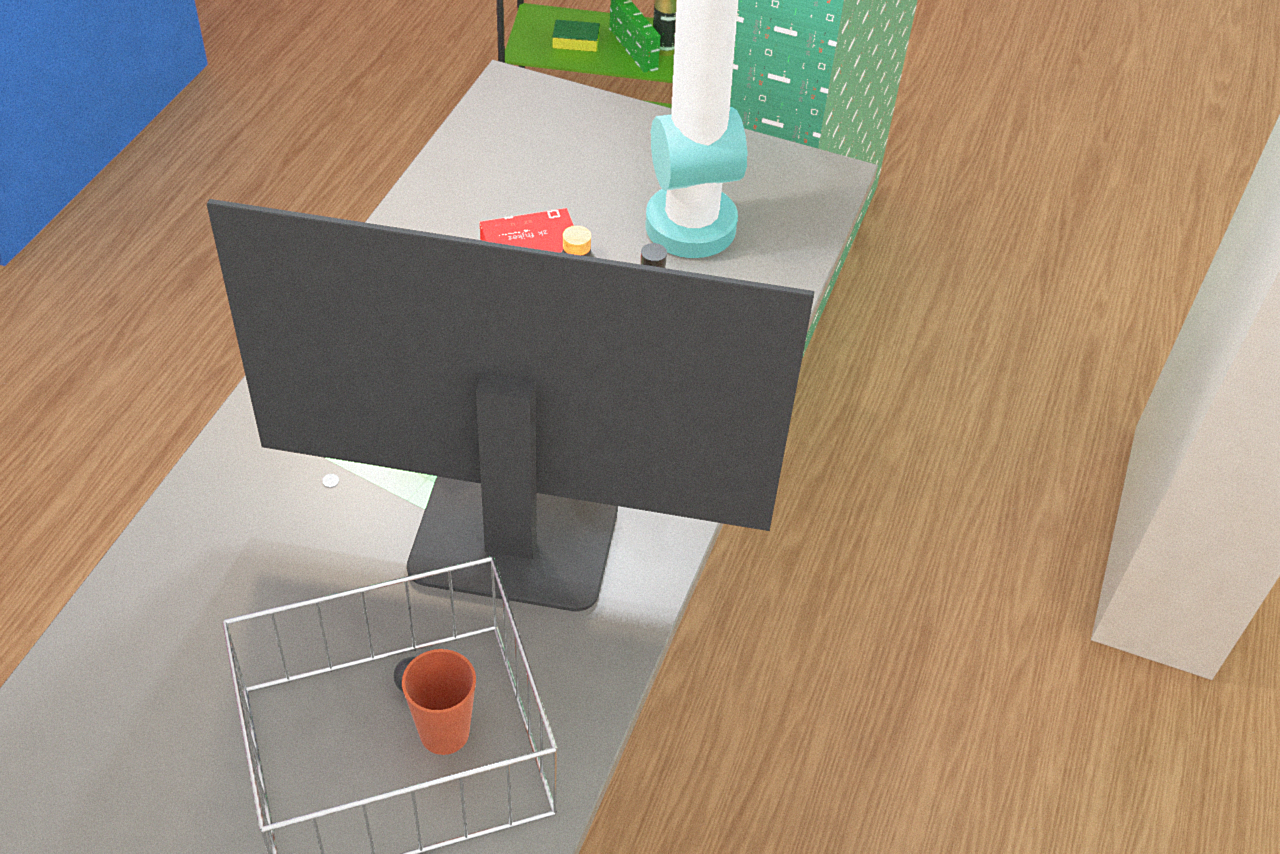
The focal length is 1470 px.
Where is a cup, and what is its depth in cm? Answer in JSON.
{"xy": [440, 690], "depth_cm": 151.5}
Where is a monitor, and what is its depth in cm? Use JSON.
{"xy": [514, 386], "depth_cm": 147.4}
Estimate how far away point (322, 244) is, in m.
1.388
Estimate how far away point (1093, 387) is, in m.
3.171
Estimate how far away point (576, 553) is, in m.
1.675
